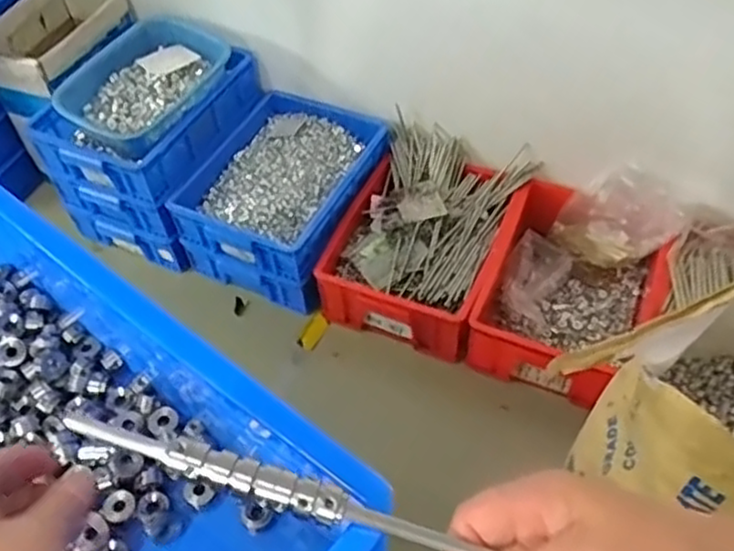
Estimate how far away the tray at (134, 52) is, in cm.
156.1
